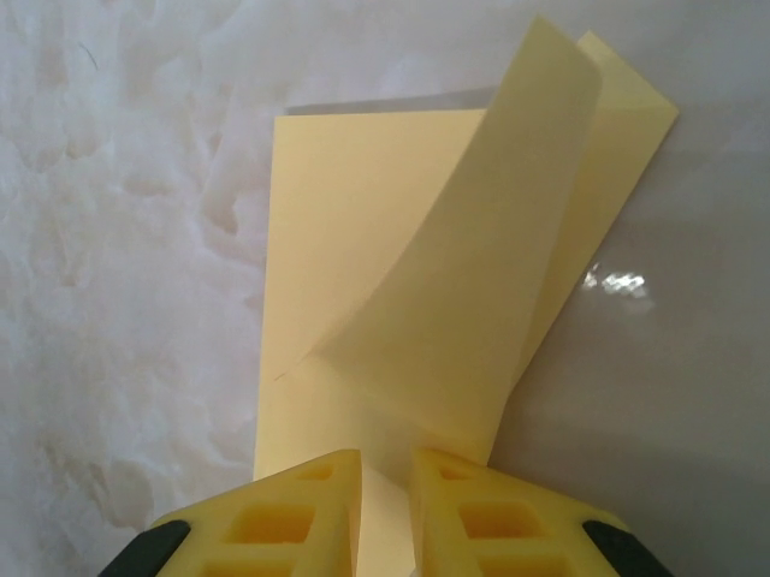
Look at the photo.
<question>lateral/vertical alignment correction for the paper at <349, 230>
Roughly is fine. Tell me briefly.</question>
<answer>Adjust 0.01 metres to the left and 0.04 metres up.</answer>
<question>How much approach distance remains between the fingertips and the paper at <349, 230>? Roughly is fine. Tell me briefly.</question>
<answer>The paper at <349, 230> is 0.02 metres ahead.</answer>
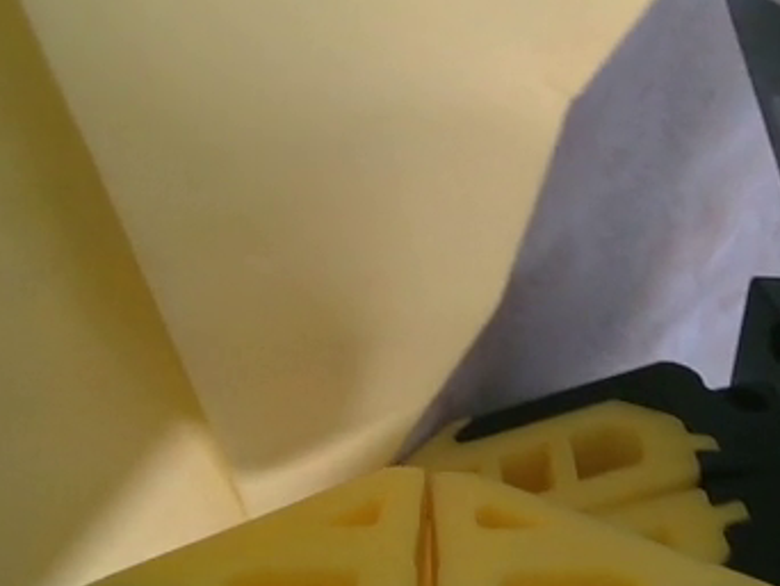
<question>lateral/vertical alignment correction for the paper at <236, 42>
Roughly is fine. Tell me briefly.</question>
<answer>Adjust 0.02 metres to the left and 0.05 metres up.</answer>
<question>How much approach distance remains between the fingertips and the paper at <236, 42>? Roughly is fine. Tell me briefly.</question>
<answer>The paper at <236, 42> is 0.02 metres ahead.</answer>
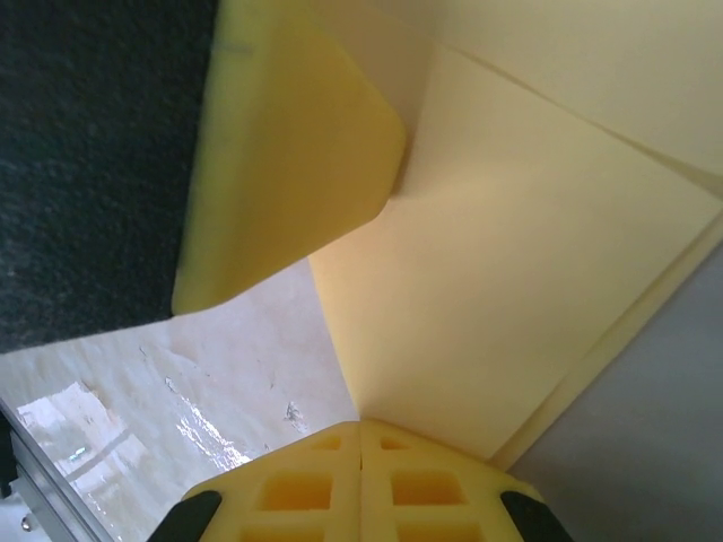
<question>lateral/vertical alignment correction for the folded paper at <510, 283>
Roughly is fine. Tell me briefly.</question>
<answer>Adjust 0.02 metres to the right and 0.04 metres up.</answer>
